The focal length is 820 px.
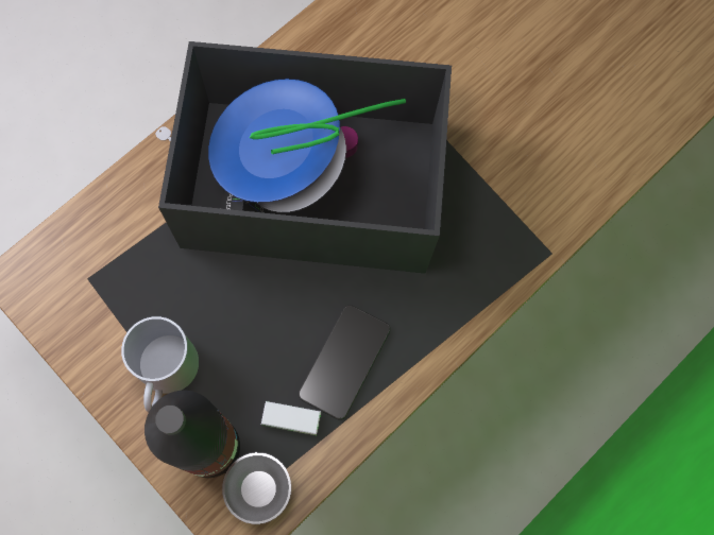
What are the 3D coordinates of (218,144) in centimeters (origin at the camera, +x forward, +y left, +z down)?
(119.6, 20.3, -17.9)

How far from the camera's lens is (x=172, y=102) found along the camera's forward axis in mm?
2050

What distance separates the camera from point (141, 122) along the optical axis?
79.94 inches

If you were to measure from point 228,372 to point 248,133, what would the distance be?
353mm

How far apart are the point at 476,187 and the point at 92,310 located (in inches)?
24.54

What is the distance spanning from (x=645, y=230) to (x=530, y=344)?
0.400 metres

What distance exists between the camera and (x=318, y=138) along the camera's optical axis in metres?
1.162

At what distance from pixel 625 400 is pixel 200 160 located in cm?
111.2

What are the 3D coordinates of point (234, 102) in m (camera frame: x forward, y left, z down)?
(1.213, 0.182, -0.245)

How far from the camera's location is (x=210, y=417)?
94.6 centimetres

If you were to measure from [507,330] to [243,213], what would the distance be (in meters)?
0.961

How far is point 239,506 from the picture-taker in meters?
1.139

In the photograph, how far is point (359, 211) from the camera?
1.289 m

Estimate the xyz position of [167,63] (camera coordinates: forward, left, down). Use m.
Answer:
(2.083, 0.484, -0.522)

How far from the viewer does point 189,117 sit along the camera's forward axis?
3.953 feet

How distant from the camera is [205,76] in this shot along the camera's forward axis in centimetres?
126.0

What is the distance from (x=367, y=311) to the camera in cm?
124.4

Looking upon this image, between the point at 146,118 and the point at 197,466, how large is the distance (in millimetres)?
1265
